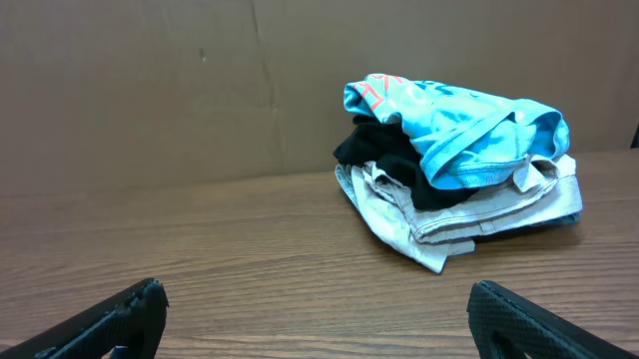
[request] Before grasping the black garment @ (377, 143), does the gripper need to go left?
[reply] nope
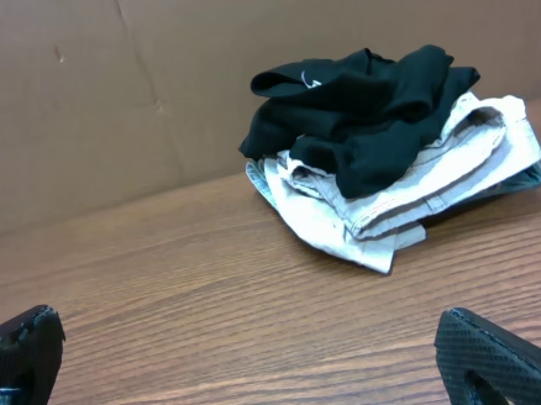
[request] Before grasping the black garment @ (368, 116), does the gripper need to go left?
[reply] nope
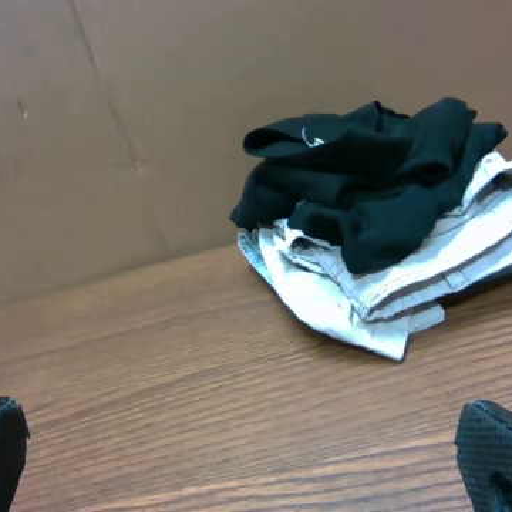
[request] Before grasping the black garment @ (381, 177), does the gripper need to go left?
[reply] nope
